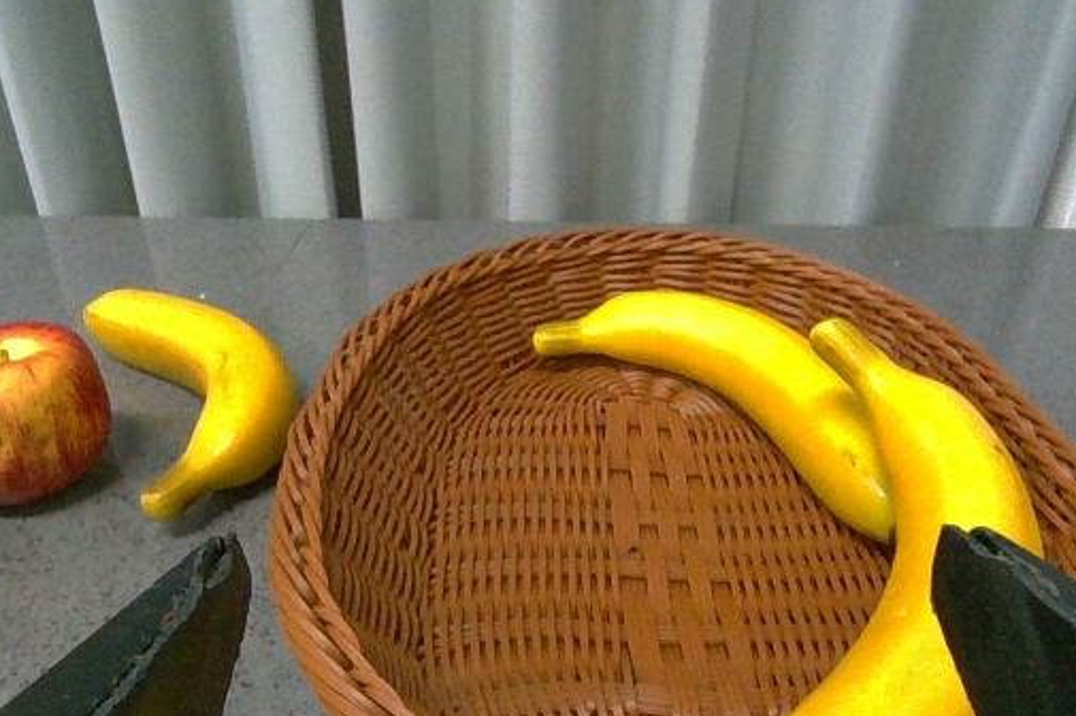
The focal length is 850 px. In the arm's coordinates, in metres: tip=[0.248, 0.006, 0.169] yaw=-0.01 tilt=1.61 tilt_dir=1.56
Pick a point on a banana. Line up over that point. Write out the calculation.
Banana: pixel (199, 346)
Spot straight below the gripper: below the image
Offset right in the image ≈ -0.151 m
Offset up in the image ≈ 0.272 m
Image right, in the arm's axes = (cos(yaw), sin(yaw)) = (cos(-0.01), sin(-0.01)) = (1.000, -0.010)
Image up, in the arm's axes = (-sin(yaw), cos(yaw)) = (0.010, 1.000)
Move = offset right × image right + offset up × image up = -0.151 × (1.000, -0.010) + 0.272 × (0.010, 1.000) = (-0.148, 0.274) m
Goal = tip + move = (0.248, 0.006) + (-0.148, 0.274) = (0.100, 0.280) m
Distance to move = √((-0.148)² + 0.274²) = 0.311 m
Lined up before moving (within 0.02 m)? 0.311 ≥ 0.02, so no
